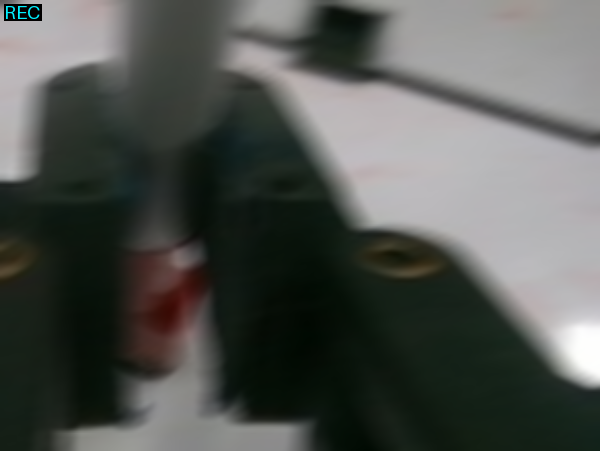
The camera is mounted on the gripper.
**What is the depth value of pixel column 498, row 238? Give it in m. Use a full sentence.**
The z-distance from the camera to pixel column 498, row 238 is 0.164 m.

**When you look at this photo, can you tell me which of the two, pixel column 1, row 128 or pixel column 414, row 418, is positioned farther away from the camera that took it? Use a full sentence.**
From the camera's viewpoint, the farther of pixel column 1, row 128 and pixel column 414, row 418 is pixel column 1, row 128.

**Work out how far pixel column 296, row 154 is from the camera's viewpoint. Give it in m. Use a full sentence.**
From where the picture was taken, pixel column 296, row 154 is about 0.089 m away.

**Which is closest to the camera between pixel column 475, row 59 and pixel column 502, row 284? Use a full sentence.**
Of pixel column 475, row 59 and pixel column 502, row 284, the shallower in depth is pixel column 502, row 284.

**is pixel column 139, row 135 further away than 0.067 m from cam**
yes

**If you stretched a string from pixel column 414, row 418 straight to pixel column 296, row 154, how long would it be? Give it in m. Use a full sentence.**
The distance of pixel column 414, row 418 from pixel column 296, row 154 is about 0.035 m.

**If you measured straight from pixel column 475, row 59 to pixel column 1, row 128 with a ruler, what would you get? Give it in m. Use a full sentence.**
The segment joining pixel column 475, row 59 and pixel column 1, row 128 has a length of 0.103 m.

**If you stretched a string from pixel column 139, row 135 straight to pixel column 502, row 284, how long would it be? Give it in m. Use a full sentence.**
As the crow flies, pixel column 139, row 135 to pixel column 502, row 284 is 0.089 m.

